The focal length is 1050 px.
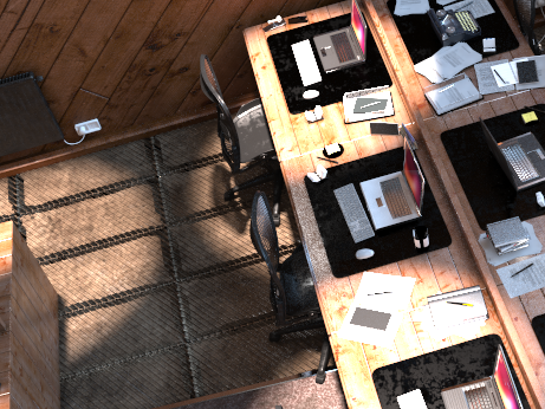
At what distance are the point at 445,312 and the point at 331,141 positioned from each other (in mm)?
1553

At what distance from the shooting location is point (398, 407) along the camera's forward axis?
5081 millimetres

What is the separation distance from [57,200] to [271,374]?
234cm

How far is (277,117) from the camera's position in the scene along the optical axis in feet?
22.0

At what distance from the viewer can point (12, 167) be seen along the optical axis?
26.2 feet

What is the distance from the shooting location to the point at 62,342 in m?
6.83

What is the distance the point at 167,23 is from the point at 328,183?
1930 mm

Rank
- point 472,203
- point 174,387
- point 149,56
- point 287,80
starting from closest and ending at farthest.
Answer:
point 472,203 → point 174,387 → point 287,80 → point 149,56

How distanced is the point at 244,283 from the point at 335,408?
3.89 ft

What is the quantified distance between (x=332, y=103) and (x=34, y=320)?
7.43ft

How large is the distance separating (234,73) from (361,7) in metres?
1.09

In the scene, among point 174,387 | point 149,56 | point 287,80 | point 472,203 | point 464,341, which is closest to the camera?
point 464,341

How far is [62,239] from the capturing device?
746 cm

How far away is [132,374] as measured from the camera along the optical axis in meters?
6.53

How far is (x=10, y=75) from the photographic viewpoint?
7478 mm

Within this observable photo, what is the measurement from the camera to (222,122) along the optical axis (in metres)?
6.72

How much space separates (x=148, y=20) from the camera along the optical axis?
736 centimetres

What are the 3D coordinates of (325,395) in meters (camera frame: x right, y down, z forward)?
(0.31, 1.12, 6.10)

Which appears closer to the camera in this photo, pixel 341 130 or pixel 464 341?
pixel 464 341

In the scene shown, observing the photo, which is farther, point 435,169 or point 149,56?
point 149,56

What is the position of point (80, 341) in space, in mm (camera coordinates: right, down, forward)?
(-1216, 875, 6802)

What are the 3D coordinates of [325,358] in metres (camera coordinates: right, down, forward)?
(0.31, 0.91, 6.18)
